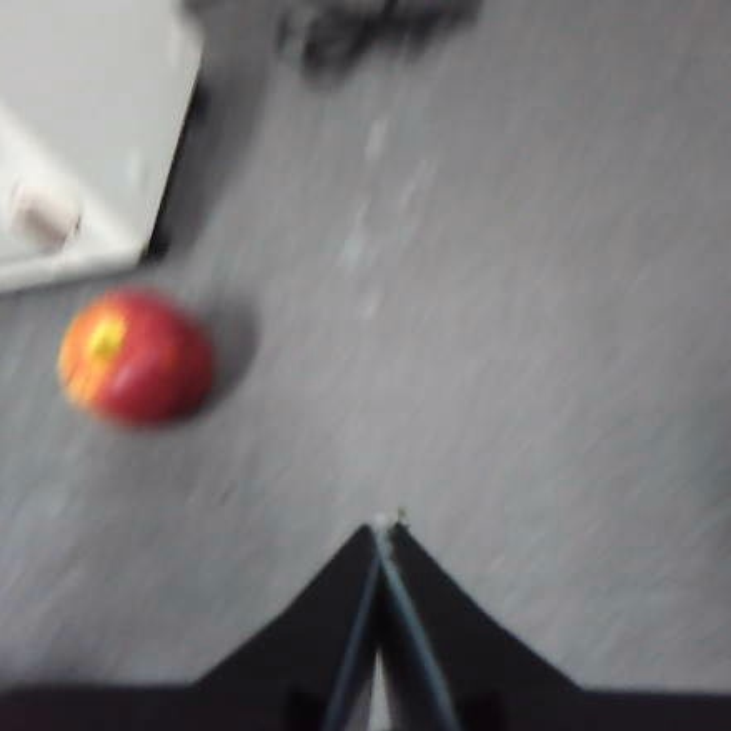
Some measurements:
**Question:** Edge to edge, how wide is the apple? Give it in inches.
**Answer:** 3.2 inches

